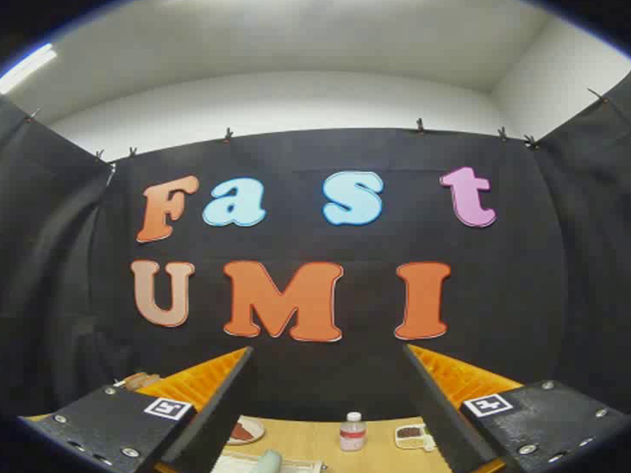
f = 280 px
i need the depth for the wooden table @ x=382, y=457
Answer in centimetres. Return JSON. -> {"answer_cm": 50.1}
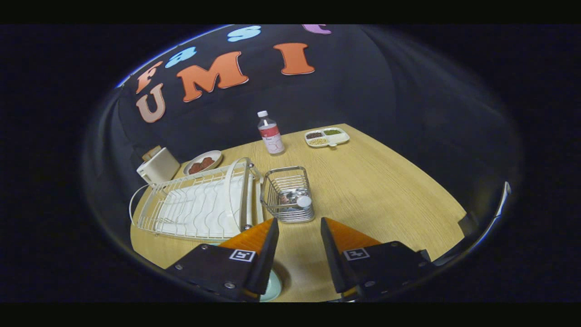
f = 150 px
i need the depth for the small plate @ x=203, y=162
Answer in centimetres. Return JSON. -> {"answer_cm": 55.7}
